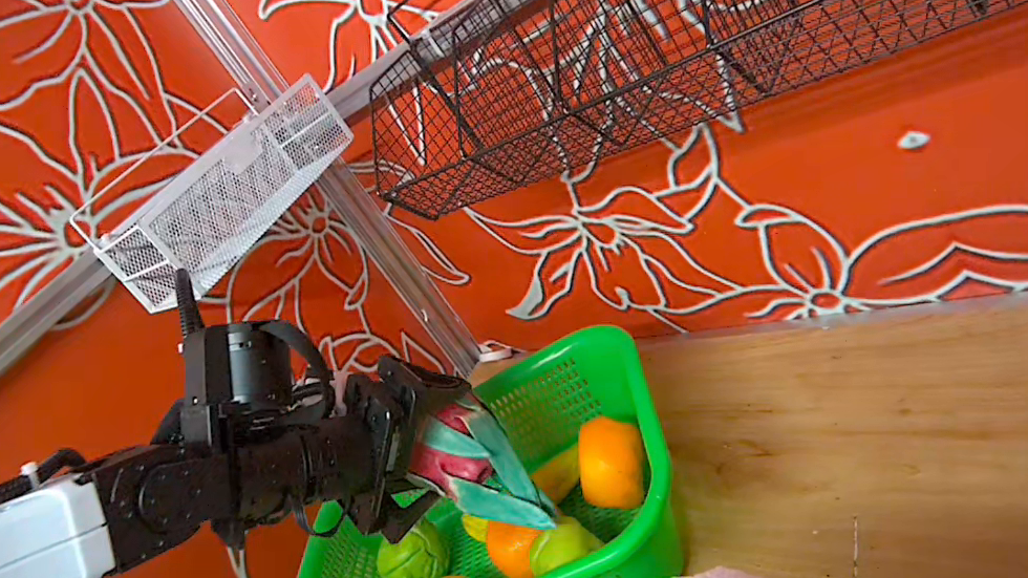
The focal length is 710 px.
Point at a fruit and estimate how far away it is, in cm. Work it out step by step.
Position in the image: (609, 442)
Opposite edges: (612, 419), (612, 508)
Apparent size = 508 - 419 = 89 px
Real size ~ 6.8 cm
Distance = focal length * real size / apparent size = 710 * 6.8 / 89 = 54.2 cm
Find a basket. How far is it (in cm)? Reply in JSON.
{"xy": [582, 381], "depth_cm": 70.3}
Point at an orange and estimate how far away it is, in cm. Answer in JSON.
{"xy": [512, 538], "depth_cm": 57.9}
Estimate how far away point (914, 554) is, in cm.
44.6
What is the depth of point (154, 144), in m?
0.797
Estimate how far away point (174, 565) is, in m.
0.739
